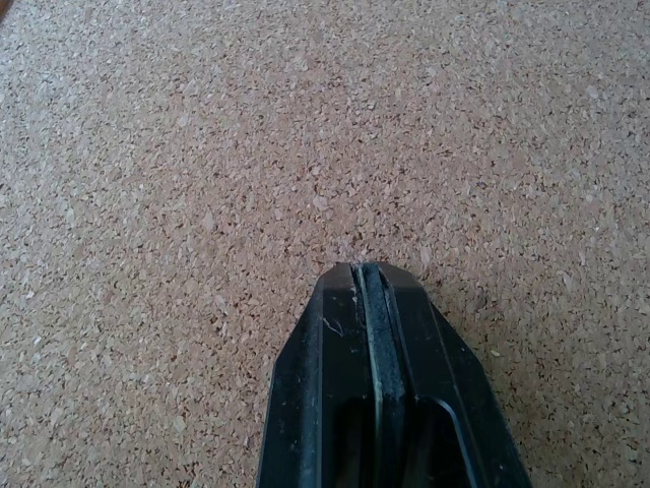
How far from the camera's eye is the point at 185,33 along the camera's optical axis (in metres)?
0.15

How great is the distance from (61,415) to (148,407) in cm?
2.4

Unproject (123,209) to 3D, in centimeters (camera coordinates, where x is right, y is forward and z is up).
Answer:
(-6.2, 12.3, 1.1)

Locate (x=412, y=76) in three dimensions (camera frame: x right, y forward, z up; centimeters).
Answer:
(2.8, 12.8, 5.4)

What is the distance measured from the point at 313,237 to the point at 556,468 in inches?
3.09

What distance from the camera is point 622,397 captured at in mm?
91

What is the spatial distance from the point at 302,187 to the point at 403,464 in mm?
78

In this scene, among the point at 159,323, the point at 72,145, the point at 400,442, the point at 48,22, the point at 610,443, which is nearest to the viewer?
the point at 400,442

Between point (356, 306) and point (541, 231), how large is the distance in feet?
0.20

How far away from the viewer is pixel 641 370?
0.09 metres

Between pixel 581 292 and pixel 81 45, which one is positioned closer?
pixel 581 292

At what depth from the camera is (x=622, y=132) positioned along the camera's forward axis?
11.3cm

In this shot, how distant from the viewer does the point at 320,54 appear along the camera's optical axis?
13.6cm

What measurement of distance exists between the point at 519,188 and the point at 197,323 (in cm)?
9.6

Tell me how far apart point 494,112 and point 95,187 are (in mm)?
126

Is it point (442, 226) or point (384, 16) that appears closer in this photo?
point (442, 226)

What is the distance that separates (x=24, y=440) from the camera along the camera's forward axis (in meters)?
0.10

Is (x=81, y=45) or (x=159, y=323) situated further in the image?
(x=81, y=45)

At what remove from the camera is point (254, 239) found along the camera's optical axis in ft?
0.37

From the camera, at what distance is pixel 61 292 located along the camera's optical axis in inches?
4.53

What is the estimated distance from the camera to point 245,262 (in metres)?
0.11

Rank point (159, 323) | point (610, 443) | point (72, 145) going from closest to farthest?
point (610, 443), point (159, 323), point (72, 145)

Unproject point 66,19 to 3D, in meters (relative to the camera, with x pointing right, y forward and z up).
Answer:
(-0.102, 0.157, 0.090)
